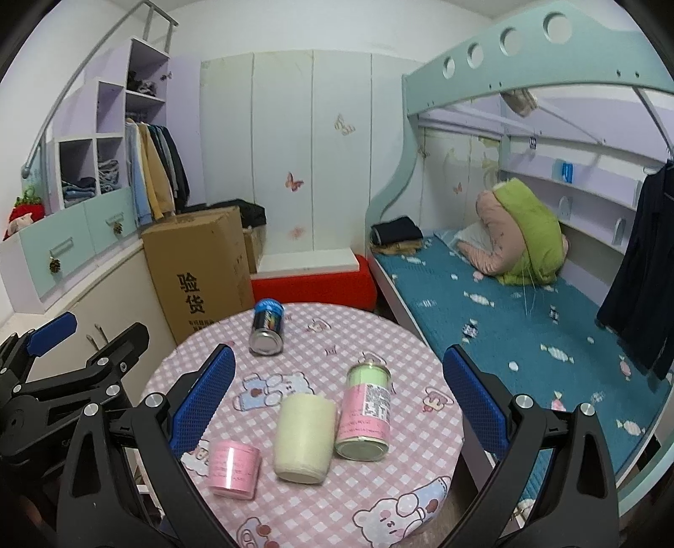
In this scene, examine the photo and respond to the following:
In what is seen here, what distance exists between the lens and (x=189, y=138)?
4.351 ft

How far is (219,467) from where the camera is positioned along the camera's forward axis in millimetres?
221

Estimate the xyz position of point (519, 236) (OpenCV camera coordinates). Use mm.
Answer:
(999, -208, 1158)

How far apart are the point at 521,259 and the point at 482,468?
113.1 centimetres

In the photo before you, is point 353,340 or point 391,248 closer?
point 353,340

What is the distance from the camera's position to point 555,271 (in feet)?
3.71

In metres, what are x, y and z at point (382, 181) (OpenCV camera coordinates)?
(0.317, -0.638, 1.704)

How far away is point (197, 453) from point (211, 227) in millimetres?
899

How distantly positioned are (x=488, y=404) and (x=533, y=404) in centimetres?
1.7

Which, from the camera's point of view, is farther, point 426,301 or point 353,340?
point 426,301

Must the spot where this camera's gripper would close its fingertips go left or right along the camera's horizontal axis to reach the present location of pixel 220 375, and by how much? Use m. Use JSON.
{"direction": "left", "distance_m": 0.051}

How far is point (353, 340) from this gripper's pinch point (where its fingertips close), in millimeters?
399

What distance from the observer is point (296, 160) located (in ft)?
5.17

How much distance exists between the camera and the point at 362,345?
0.50 m

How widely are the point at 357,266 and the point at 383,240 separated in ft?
0.75

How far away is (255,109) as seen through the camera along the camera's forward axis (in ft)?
4.53

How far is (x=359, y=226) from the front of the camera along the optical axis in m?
1.83

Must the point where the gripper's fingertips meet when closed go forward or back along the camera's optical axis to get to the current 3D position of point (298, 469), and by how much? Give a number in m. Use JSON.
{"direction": "forward", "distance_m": 0.093}

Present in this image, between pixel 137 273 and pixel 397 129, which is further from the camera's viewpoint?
pixel 397 129

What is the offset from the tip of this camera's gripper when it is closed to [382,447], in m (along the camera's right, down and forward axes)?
(0.053, 0.171, 0.129)

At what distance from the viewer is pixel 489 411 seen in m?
0.07

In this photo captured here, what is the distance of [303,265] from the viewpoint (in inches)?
63.44

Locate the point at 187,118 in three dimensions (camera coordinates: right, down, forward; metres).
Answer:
(-0.972, -1.014, 1.259)

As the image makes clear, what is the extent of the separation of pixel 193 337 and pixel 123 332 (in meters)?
0.47

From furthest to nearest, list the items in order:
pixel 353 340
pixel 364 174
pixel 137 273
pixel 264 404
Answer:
pixel 364 174
pixel 137 273
pixel 353 340
pixel 264 404

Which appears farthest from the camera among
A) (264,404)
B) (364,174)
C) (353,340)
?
(364,174)

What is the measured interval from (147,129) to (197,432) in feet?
5.14
